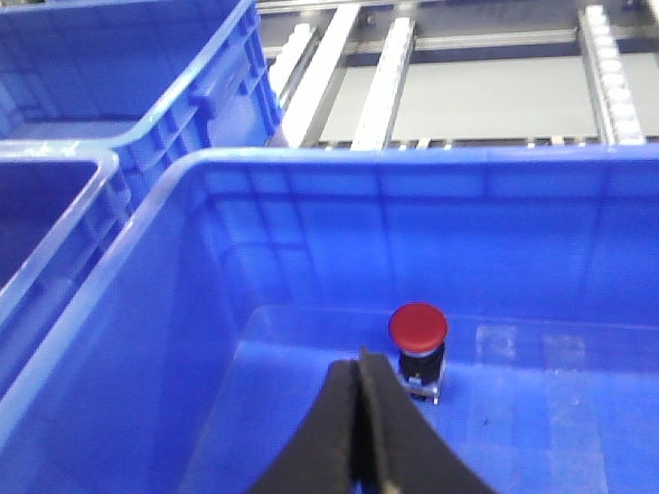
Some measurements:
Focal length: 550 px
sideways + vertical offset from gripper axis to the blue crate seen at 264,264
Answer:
left 7.0cm and down 9.4cm
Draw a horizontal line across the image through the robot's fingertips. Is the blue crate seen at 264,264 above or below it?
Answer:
above
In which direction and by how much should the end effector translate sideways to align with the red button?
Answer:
right 4.2cm
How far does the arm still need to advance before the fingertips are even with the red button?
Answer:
21.6cm
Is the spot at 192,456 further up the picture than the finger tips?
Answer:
no
